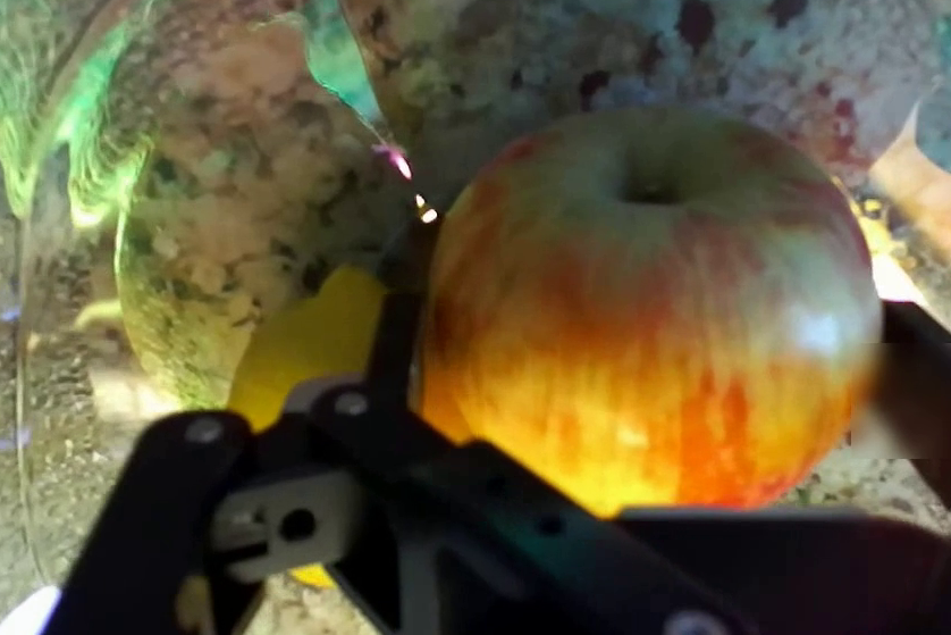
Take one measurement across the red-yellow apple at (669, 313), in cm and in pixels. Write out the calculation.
Real size ≈ 7.7 cm
Opposite edges: (429, 279), (878, 344)
Size in pixels = √((878 - 429)² + (344 - 279)²) = 454 px
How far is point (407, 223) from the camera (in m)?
0.205
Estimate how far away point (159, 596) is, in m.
0.081
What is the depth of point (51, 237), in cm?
17.0
